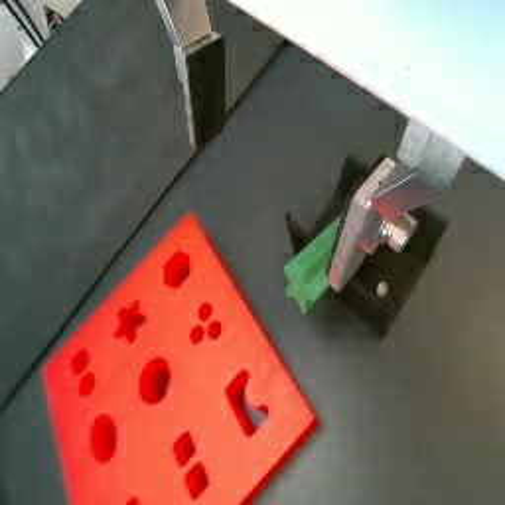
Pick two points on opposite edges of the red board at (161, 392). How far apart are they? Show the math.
Real span ≈ 23.8 cm
Opposite edges: (61, 453), (261, 332)
Span in pixels = √((261 − 61)² + (453 − 332)²) = 234 px
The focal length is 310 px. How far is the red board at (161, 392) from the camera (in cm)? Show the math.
Depth = focal length × real span / span in pixels = 310 × 23.8 / 234 = 31.5 cm
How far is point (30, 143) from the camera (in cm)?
40.6
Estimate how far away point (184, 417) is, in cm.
30.3
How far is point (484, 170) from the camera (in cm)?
34.8
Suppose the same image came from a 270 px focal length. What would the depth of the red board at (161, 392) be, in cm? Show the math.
Depth = focal length × real span / span in pixels = 270 × 23.8 / 234 = 27.5 cm
